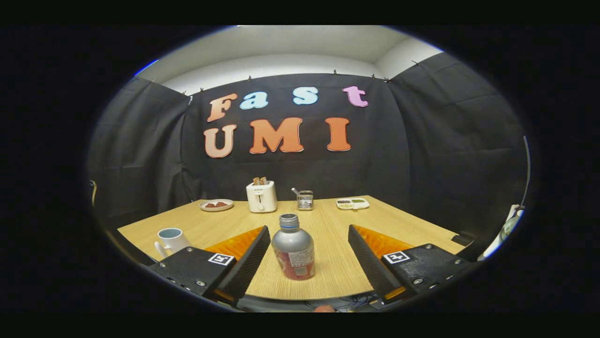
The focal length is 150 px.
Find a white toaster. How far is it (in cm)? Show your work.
Location: (262, 196)
Opposite edges: (247, 199), (276, 195)
Apparent span = sqrt((276 - 247)^2 + (199 - 195)^2) = 29 px
True span: about 14.9 cm
Depth = focal length * true span / apparent span = 150 * 14.9 / 29 = 77.1 cm
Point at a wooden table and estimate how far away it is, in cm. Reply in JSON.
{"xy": [327, 225], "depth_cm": 53.8}
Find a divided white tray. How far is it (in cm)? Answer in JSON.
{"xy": [352, 203], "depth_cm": 73.7}
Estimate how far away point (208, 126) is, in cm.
98.6
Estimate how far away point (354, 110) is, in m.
0.952
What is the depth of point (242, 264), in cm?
7.1
